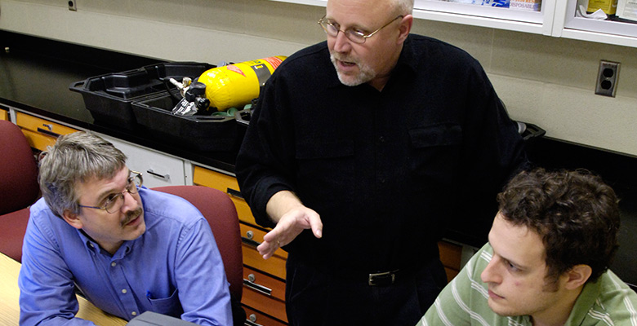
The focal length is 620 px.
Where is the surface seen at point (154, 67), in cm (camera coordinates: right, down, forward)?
(-75, -44, 283)

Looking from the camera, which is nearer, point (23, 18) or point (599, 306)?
point (599, 306)

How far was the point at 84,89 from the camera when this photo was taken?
2598 millimetres

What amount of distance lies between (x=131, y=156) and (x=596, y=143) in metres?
1.80

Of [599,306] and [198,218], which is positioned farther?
[198,218]

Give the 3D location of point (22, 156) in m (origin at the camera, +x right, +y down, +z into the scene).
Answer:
(-1.21, -0.03, 2.51)

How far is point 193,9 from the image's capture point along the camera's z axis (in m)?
2.96

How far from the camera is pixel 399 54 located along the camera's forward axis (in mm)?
1509

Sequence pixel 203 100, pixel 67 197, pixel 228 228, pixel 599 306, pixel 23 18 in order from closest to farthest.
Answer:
pixel 599 306
pixel 67 197
pixel 228 228
pixel 203 100
pixel 23 18

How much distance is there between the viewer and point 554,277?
42.8 inches

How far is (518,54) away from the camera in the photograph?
82.3 inches

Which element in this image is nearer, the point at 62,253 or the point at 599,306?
the point at 599,306

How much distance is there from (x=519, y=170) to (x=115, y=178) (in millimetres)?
1005

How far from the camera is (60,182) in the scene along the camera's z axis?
4.91ft

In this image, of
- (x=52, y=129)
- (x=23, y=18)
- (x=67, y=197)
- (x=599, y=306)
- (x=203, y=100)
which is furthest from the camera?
(x=23, y=18)

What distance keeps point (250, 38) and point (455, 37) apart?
1.00 meters

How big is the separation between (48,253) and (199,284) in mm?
406

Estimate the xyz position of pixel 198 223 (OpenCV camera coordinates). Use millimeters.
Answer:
(-318, 162, 1637)

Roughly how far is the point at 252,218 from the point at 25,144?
3.33ft

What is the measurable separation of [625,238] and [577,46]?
0.64m

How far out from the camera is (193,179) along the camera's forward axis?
2430 millimetres

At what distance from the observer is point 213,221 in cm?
180

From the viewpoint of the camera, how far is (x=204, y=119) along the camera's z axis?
2.26m
